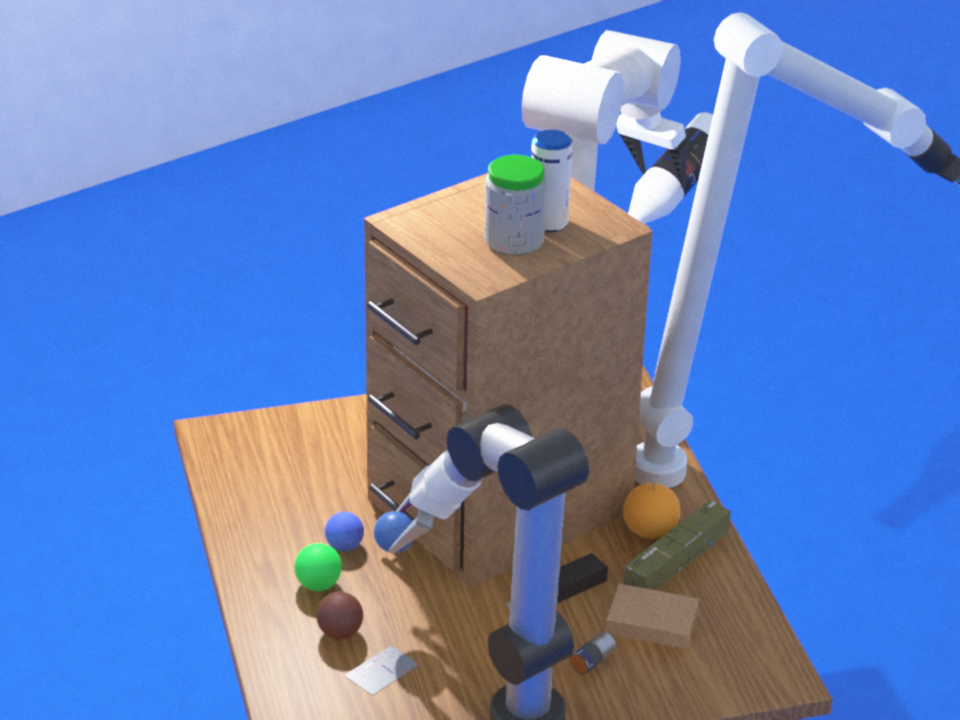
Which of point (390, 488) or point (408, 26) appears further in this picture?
point (408, 26)

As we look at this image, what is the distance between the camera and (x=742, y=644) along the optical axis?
10.205 feet

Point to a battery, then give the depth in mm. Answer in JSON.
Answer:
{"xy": [592, 653], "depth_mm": 3045}

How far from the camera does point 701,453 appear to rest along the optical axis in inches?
180.24

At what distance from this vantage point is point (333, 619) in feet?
10.05

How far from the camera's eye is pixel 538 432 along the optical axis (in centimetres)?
312.7

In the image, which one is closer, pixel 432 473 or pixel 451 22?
pixel 432 473

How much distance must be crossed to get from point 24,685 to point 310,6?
2.17 meters

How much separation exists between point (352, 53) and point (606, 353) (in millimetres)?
2734

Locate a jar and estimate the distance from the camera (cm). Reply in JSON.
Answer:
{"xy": [515, 205], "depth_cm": 296.6}

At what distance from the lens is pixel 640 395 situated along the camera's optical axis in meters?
3.23

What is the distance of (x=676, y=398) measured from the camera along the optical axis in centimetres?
332.3

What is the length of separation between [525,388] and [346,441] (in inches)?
19.67

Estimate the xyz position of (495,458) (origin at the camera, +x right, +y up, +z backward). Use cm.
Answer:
(1.9, -12.2, -279.9)

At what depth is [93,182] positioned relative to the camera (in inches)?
213.01

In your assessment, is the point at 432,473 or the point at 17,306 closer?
the point at 432,473

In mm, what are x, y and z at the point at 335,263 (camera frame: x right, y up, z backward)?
(-329, 219, -5147)

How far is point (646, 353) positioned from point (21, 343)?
1.34m

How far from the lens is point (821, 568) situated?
168.71 inches
